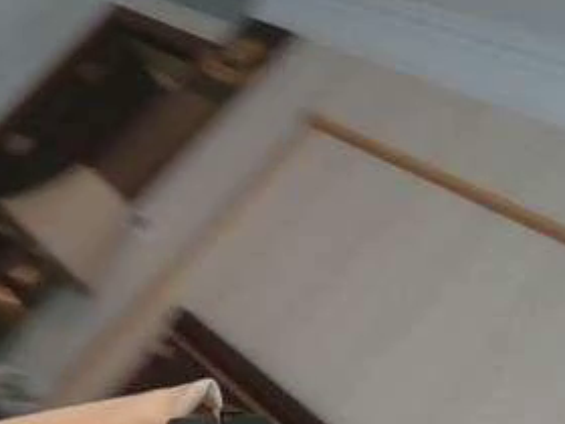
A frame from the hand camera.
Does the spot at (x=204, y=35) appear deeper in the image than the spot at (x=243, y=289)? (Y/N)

Y

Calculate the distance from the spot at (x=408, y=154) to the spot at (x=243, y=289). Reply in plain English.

That's roughly 0.65 meters.

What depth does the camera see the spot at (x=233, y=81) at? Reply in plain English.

Roughly 3.02 meters from the viewpoint.

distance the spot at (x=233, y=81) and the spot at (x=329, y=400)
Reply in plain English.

1.38 meters or so.

